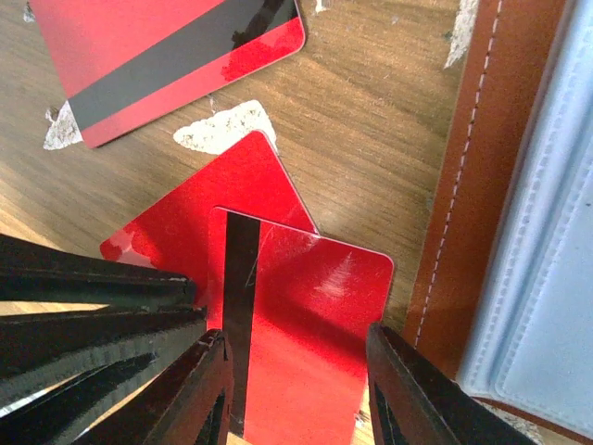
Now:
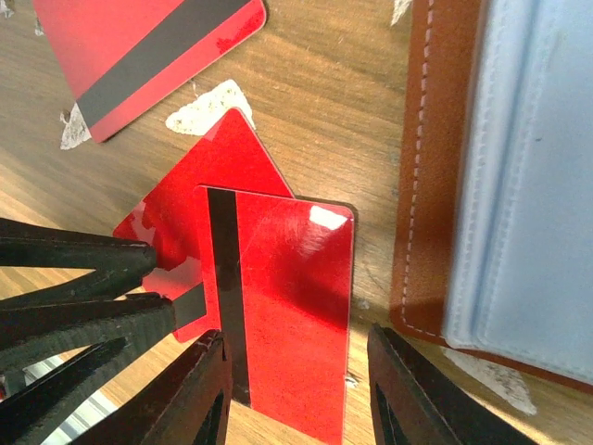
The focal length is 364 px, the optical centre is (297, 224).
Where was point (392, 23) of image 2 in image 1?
[445, 66]
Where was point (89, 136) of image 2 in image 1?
[80, 139]
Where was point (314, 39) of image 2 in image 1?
[356, 70]
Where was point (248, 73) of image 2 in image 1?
[277, 96]
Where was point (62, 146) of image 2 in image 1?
[45, 146]
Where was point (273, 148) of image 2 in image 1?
[297, 178]
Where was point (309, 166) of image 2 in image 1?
[336, 201]
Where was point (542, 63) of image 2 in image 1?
out of view
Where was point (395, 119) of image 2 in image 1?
[436, 164]
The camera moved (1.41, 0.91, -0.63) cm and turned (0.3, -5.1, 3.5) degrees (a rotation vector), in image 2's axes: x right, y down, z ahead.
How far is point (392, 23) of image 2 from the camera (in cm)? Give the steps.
In image 1: (445, 66)
Lens distortion: small
Corrected for the turn = (445, 66) rotated by (-0.3, 5.1, -3.5) degrees = (473, 52)
Parallax in x = 473 − 392 = 81 px
Pixels from centre = 473 − 297 = 176 px
Depth = (focal length × move right − pixels from centre × move ahead) / parallax = (364 × 1.41 − 176 × (-0.63)) / 81 = (513.24 − (-110.88)) / 81 = 624.12 / 81 = 7.7 cm
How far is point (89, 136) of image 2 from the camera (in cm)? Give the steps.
In image 1: (80, 139)
Lens distortion: small
Corrected for the turn = (80, 139) rotated by (-0.3, 5.1, -3.5) degrees = (118, 157)
Parallax in x = 118 − 89 = 29 px
Pixels from centre = 118 − 297 = -179 px
Depth = (focal length × move right − pixels from centre × move ahead) / parallax = (364 × 1.41 − (-179) × (-0.63)) / 29 = (513.24 − 112.77) / 29 = 400.47 / 29 = 13.8 cm
